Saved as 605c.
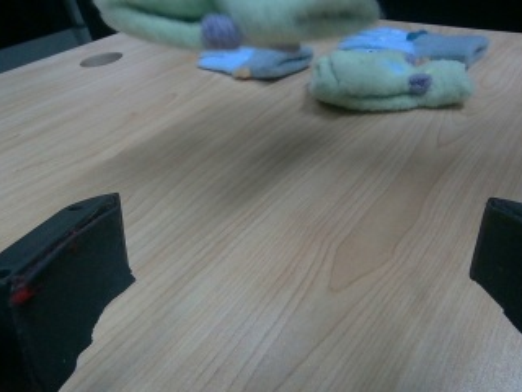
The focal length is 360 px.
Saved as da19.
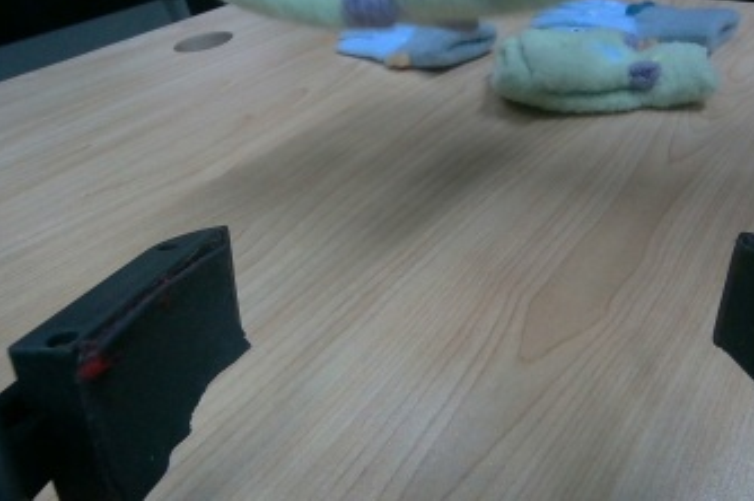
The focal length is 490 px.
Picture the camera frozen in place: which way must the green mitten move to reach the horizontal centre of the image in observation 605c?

Left.

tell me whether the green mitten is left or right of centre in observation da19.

Right.

